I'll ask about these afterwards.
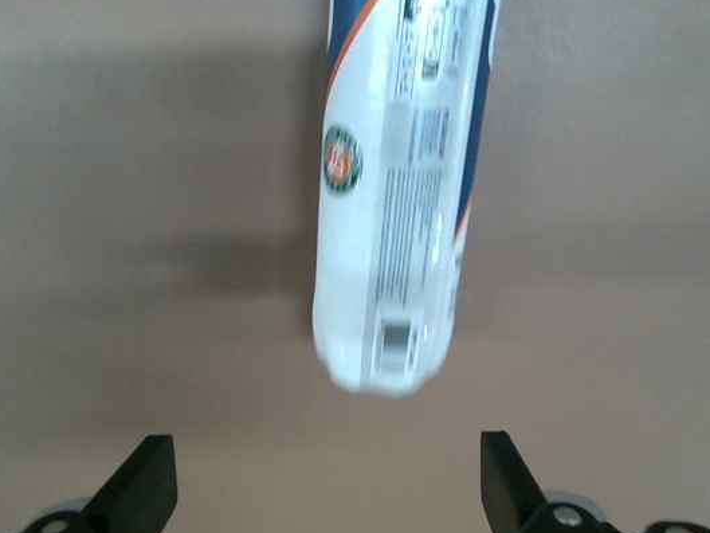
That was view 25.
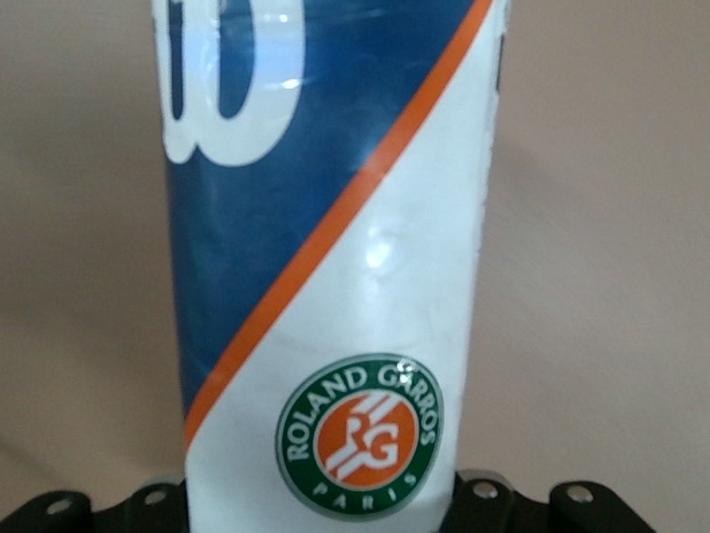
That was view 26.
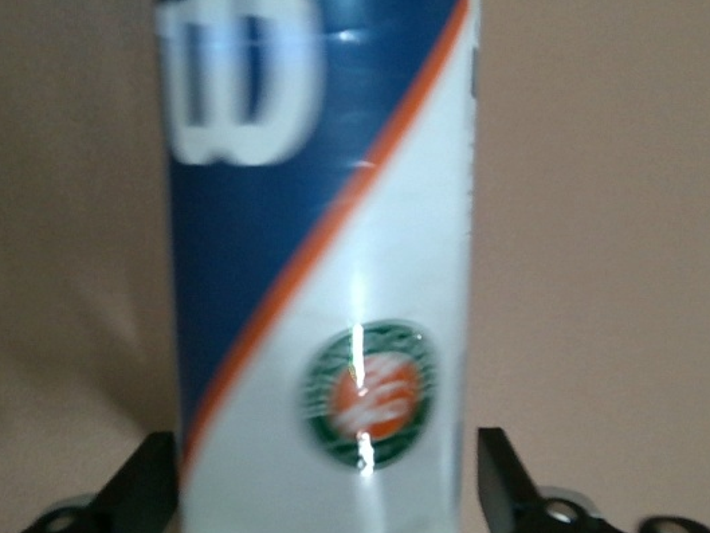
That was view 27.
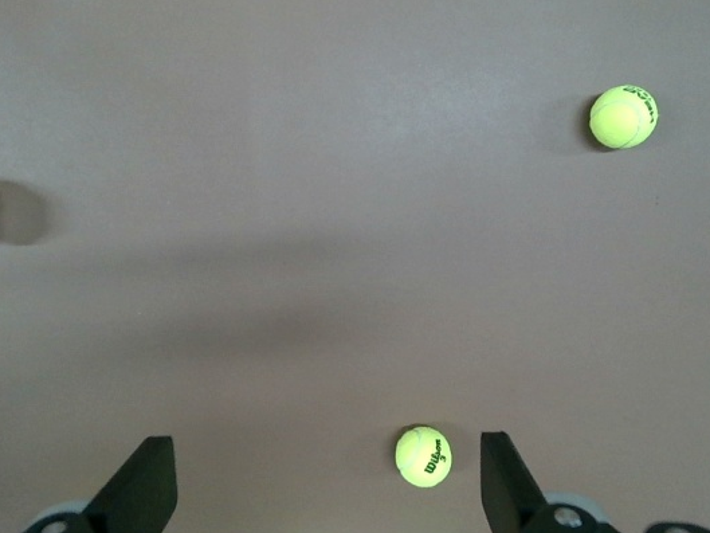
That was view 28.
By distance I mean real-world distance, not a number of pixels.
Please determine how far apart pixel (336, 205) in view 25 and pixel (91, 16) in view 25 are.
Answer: 16.4 centimetres
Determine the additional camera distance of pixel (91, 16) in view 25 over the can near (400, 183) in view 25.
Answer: 4.6 centimetres
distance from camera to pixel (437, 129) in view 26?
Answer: 8.0 centimetres
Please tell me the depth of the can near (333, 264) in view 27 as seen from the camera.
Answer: 9.5 centimetres
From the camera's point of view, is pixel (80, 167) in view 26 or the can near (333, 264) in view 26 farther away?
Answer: pixel (80, 167) in view 26
